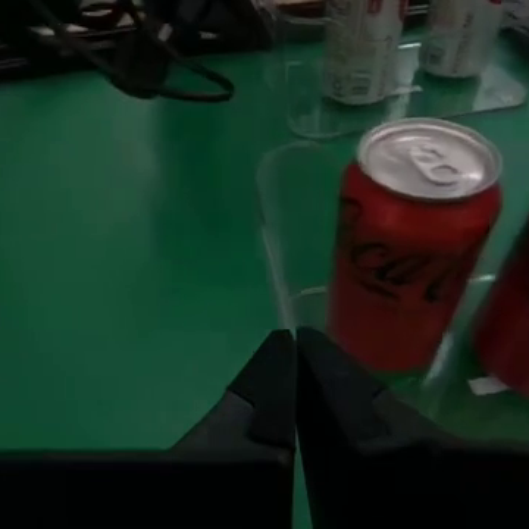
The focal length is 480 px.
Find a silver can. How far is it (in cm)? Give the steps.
Position in the image: (363, 28)
Edge pixels: (326, 49), (395, 53)
Apparent span = sqrt((395 - 326)**2 + (53 - 49)**2) = 69 px
Physical span ~ 6.2 cm
Distance = focal length * physical span / apparent span = 480 * 6.2 / 69 = 43.1 cm
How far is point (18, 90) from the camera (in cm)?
52.0
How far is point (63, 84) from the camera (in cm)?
52.1
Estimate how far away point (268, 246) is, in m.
0.338
